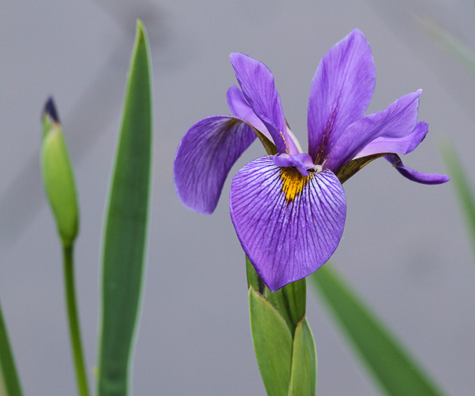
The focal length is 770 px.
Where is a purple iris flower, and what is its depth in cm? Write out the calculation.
Pixel: (292, 176)
Edge pixels: (201, 213), (421, 90)
Span in the image = √((421 − 201)² + (213 − 90)²) = 252 px
Physical span ≈ 7.8 cm
Distance from the camera = focal length × physical span / span in the image = 770 × 7.8 / 252 = 23.8 cm
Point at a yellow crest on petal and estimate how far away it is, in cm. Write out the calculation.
Pixel: (292, 182)
Edge pixels: (289, 202), (294, 167)
Span in the image = √((294 − 289)² + (202 − 167)²) = 35 px
Physical span ≈ 1.1 cm
Distance from the camera = focal length × physical span / span in the image = 770 × 1.1 / 35 = 24.2 cm
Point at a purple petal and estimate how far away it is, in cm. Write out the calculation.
Pixel: (339, 93)
Edge pixels: (314, 161), (360, 32)
Span in the image = √((360 − 314)² + (161 − 32)²) = 137 px
Physical span ≈ 4.4 cm
Distance from the camera = focal length × physical span / span in the image = 770 × 4.4 / 137 = 24.7 cm
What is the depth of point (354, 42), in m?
0.248
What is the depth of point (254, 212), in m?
0.220
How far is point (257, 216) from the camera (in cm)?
21.9
